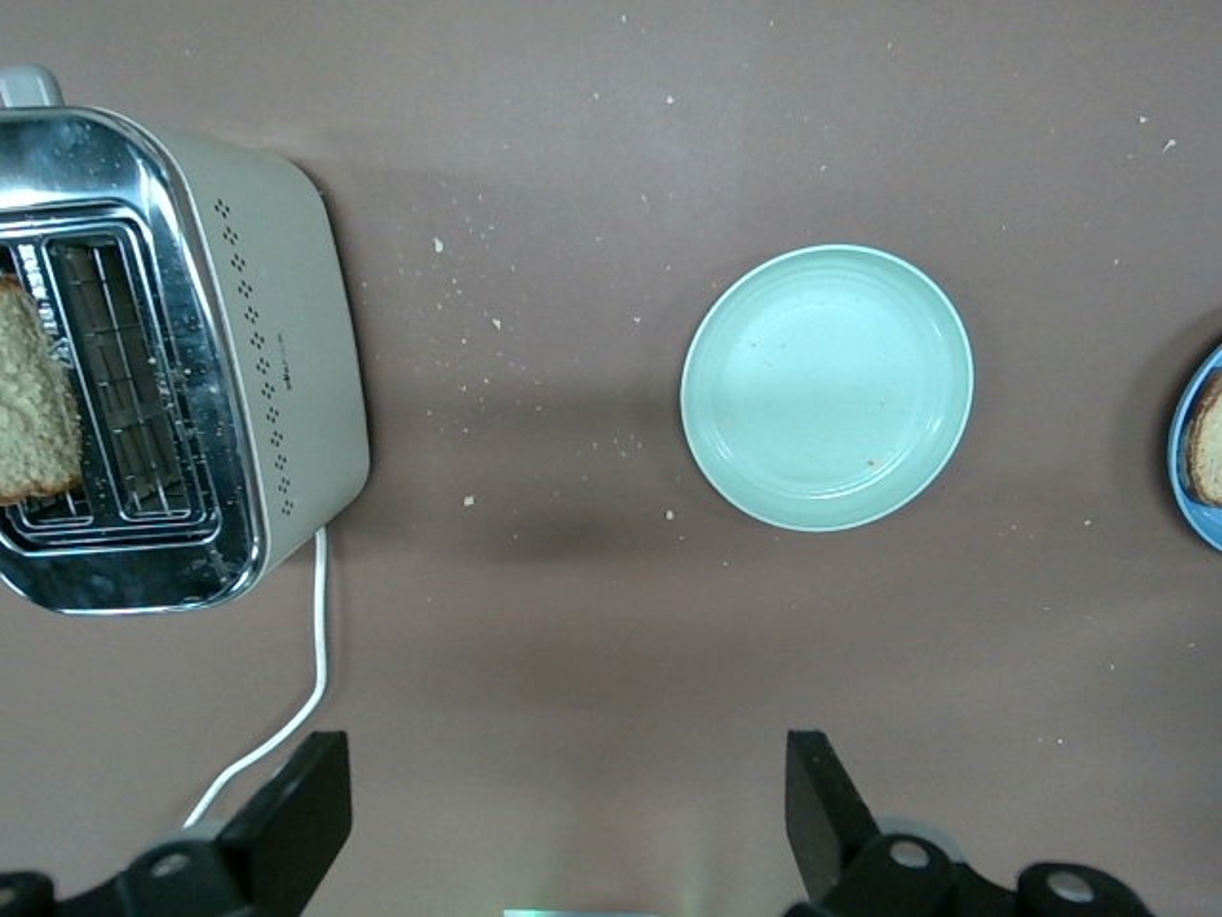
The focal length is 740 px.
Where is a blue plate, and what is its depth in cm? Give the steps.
Location: (825, 400)
Opposite edges: (722, 493), (931, 283)
Apparent size = √((931 − 722)² + (493 − 283)²) = 296 px
Real size ≈ 19.7 cm
Distance = focal length × real size ÷ apparent size = 740 × 19.7 ÷ 296 = 49.2 cm
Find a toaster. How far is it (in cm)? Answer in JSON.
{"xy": [172, 253], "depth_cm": 33.6}
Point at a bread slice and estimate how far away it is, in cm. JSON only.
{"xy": [41, 421], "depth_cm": 36.4}
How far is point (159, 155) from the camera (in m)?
0.330
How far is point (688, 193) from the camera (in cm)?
49.1
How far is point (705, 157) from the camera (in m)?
0.485
